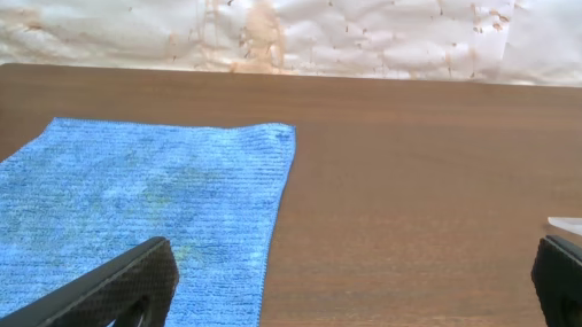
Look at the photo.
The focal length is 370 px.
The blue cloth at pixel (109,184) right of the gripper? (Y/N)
N.
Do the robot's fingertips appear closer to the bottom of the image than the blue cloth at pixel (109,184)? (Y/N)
Y.
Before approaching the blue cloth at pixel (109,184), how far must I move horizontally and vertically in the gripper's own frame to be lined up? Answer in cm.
24.4 cm to the left, then 13.9 cm down.
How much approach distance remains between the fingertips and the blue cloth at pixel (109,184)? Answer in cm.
About 20.9 cm.
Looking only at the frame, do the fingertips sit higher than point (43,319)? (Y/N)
Y.
